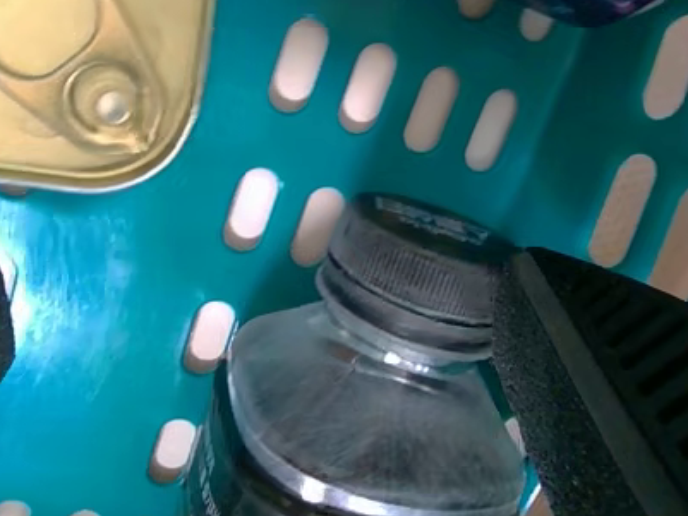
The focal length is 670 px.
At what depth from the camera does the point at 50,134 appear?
0.102 meters

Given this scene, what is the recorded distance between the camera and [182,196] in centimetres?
16.1

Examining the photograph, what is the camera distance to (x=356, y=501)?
0.126 metres

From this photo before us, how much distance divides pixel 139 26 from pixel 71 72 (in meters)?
0.013

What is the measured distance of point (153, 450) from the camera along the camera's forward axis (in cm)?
18.8

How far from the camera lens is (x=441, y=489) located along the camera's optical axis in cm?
13.2

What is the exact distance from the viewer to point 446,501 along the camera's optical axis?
132 millimetres

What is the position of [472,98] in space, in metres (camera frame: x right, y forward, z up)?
(0.033, 0.170, 0.041)

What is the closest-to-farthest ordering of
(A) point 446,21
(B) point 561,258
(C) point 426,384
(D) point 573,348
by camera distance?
(D) point 573,348, (B) point 561,258, (C) point 426,384, (A) point 446,21

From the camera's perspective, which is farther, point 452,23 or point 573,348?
point 452,23

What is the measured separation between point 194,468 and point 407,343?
0.061 m

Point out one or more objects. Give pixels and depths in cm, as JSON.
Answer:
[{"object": "coffee bottle", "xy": [352, 444], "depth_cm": 12.9}]

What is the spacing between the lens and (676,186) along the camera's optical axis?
141mm

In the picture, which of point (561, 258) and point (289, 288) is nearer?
point (561, 258)

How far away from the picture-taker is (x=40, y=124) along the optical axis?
101 millimetres

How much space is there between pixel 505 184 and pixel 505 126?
1.6cm

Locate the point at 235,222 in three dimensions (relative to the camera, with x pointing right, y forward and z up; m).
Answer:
(-0.027, 0.167, 0.009)

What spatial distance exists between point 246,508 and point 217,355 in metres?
0.059
